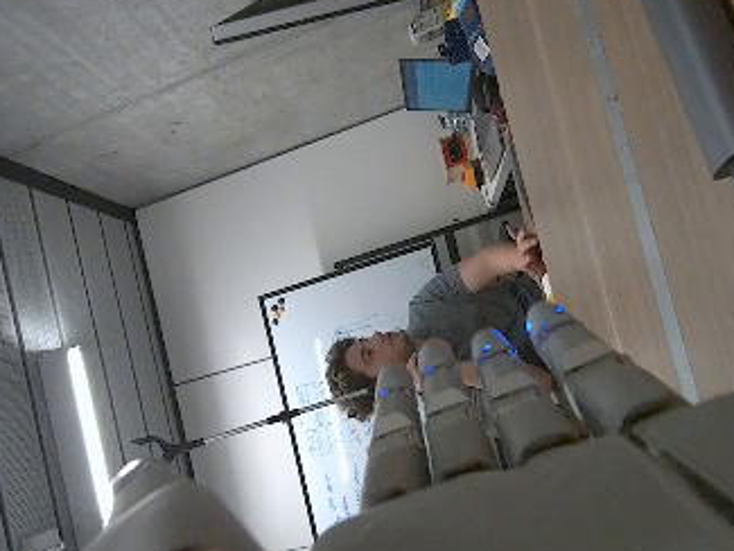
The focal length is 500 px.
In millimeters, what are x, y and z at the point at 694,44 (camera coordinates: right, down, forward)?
(112, -71, 191)

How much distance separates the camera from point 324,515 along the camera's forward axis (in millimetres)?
2108

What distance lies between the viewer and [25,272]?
1.853m

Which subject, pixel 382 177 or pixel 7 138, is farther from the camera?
pixel 382 177

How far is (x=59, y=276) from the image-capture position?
2.015m

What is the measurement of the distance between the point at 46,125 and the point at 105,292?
71.9 cm

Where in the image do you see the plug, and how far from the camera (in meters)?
(701, 37), 0.189 meters

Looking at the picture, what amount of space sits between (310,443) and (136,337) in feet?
3.269

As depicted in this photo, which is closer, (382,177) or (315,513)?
(315,513)

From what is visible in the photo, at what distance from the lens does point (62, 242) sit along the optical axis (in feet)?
6.859

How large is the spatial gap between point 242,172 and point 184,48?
917 mm

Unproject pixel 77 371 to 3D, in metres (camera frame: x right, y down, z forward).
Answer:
(-1.089, 0.333, 1.790)

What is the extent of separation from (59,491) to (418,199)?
6.155 feet

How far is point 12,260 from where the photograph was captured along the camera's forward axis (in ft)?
5.917

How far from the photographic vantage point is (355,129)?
2.523 meters

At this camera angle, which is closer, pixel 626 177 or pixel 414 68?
pixel 626 177

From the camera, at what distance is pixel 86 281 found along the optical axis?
215.4cm

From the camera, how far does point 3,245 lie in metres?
1.790
